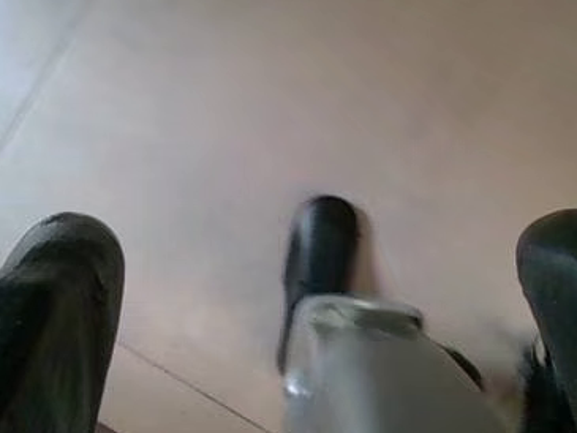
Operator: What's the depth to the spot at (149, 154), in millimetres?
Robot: Its depth is about 678 mm.
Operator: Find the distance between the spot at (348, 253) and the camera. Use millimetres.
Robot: Depth: 635 mm.
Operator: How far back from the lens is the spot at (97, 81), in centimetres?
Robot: Maybe 67.4 cm.
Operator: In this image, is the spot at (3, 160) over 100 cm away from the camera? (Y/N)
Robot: N
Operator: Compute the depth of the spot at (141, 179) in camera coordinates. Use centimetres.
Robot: That's 68.0 cm.
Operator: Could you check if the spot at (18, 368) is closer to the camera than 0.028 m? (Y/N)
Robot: N
